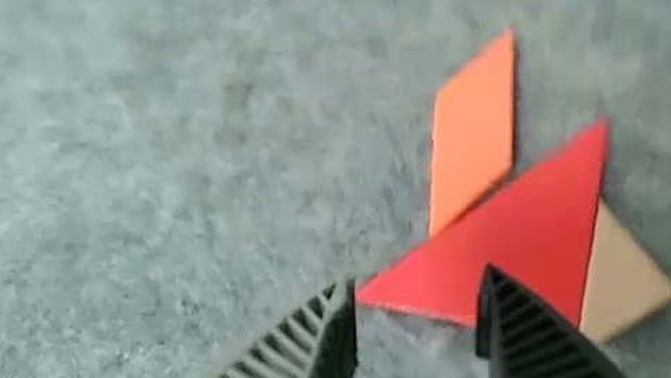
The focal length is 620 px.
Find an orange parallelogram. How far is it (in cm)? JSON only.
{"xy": [473, 133], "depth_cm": 18.7}
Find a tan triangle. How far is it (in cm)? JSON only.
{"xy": [623, 283], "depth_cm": 17.1}
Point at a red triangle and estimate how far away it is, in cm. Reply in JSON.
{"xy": [526, 233], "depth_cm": 17.9}
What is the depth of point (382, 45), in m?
0.201
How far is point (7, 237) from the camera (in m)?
0.225
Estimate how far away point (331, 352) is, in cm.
10.4
